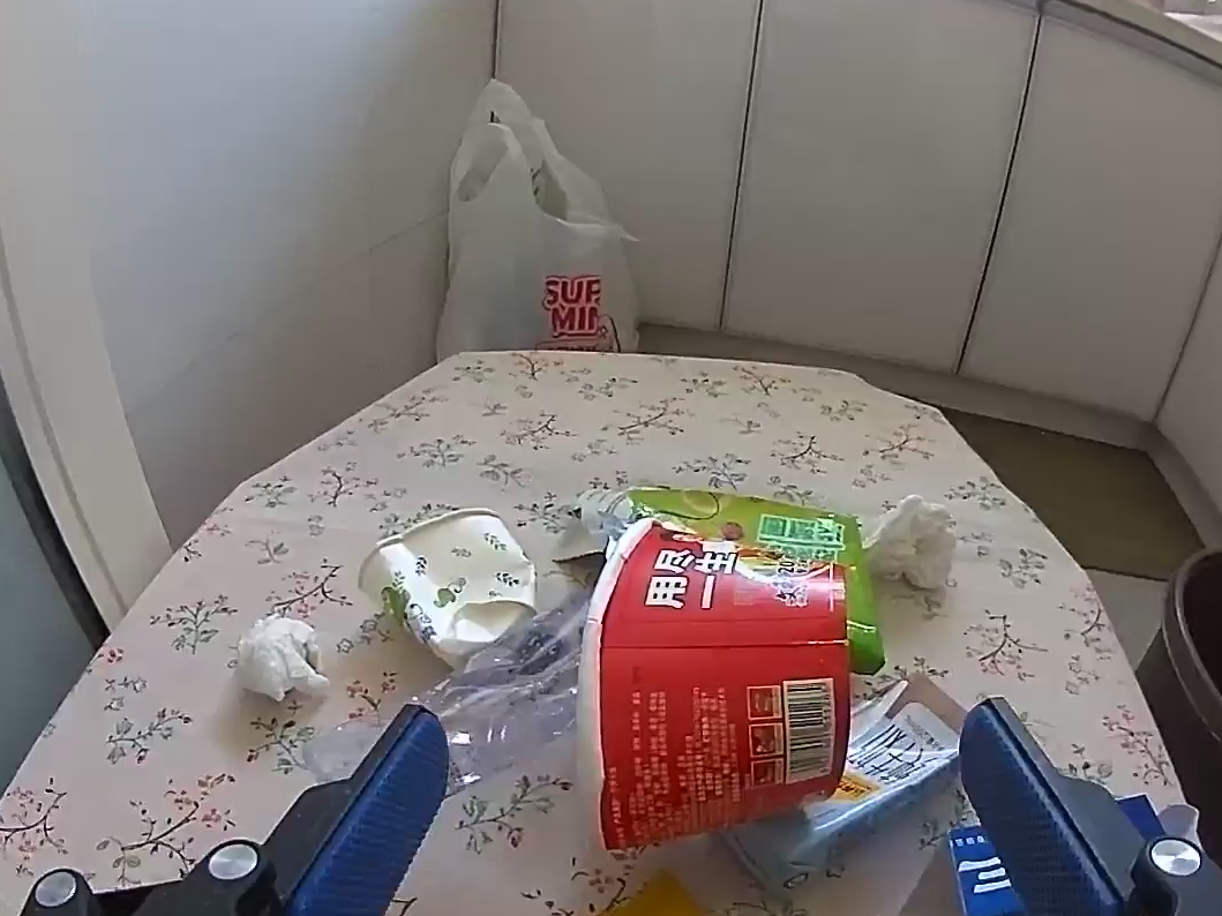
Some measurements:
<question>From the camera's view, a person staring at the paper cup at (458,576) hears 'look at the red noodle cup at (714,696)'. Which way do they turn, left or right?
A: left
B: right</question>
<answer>B</answer>
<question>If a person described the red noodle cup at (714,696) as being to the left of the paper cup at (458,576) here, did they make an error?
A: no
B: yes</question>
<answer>B</answer>
